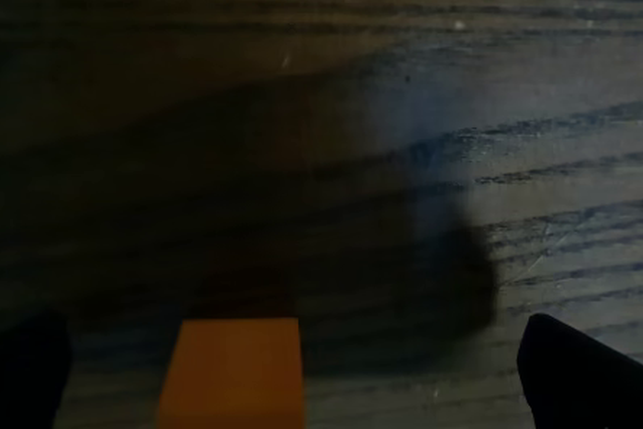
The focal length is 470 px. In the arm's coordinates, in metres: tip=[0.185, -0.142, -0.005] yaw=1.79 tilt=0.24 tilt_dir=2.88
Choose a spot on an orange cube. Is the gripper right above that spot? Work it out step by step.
Orange cube: pixel (235, 374)
Going straight down, the gripper lands at: (289, 343)
Gap right in the image ~ -0.010 m
Gap up in the image ~ -0.001 m
Image right, in the arm's axes = (cos(yaw), sin(yaw)) = (cos(1.79), sin(1.79)) = (-0.217, 0.976)
Image up, in the arm's axes = (-sin(yaw), cos(yaw)) = (-0.976, -0.217)
Move = gap right * image right + gap up * image up = -0.010 * (-0.217, 0.976) + (-0.001) * (-0.976, -0.217) = (0.003, -0.010) m
New position = tip + move = (0.185, -0.142) + (0.003, -0.010) = (0.188, -0.152) m
Length of the move = sqrt(0.003**2 + (-0.010)**2) = 0.010 m
Lined up (within 0.02 m)? 0.010 < 0.02, so yes
